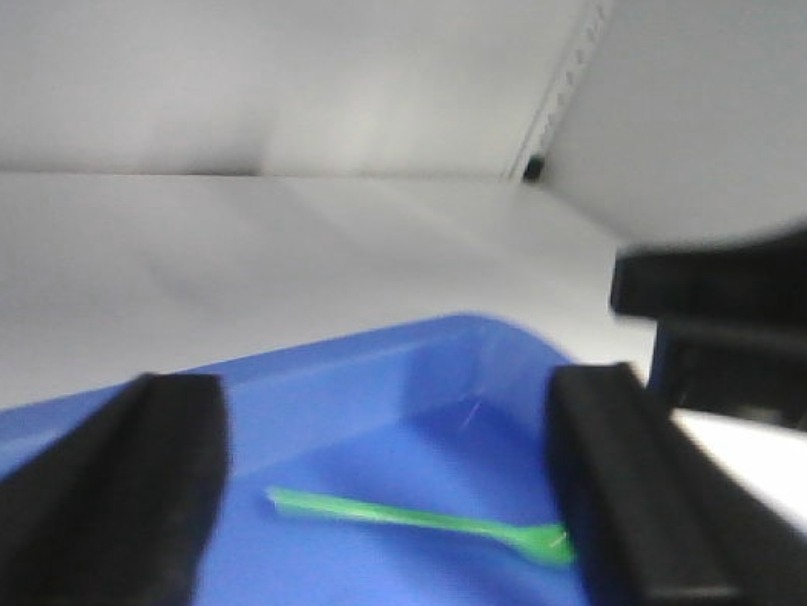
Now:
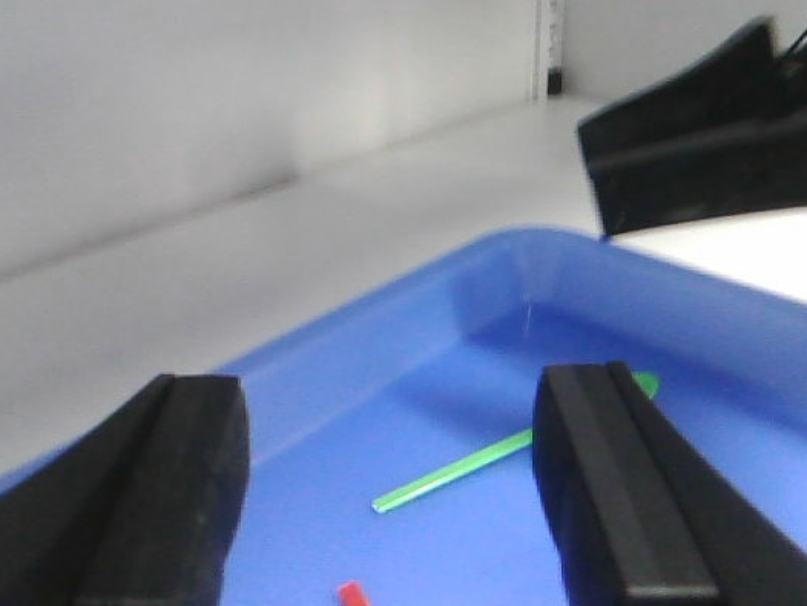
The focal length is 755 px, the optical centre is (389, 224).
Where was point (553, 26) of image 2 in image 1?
[551, 116]
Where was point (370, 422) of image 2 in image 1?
[288, 488]
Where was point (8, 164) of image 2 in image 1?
out of view
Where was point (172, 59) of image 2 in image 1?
[183, 5]
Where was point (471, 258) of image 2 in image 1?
[440, 335]
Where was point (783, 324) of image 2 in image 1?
hidden
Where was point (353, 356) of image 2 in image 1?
[292, 406]
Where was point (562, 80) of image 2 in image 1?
[542, 170]
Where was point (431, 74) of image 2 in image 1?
[427, 120]
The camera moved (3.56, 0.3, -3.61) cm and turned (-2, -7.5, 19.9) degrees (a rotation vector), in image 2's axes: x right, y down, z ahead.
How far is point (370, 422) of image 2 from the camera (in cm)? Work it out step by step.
Match in image 1: (288, 488)
Lens distortion: small
Without the rotation = (288, 488) rotated by (2, 7.5, -19.9) degrees = (476, 460)
Shift in x = 476 - 370 = 106 px
Pixels from centre = 476 - 389 = 87 px
Depth = (focal length × move right - pixels from centre × move ahead) / shift = (755 × 3.56 - 87 × (-3.61)) / 106 = (2687.8 - (-314.07)) / 106 = 3001.87 / 106 = 28.3 cm
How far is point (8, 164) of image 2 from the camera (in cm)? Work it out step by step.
Match in image 1: out of view, so can't triangulate
Depth ≈ 39.7 cm
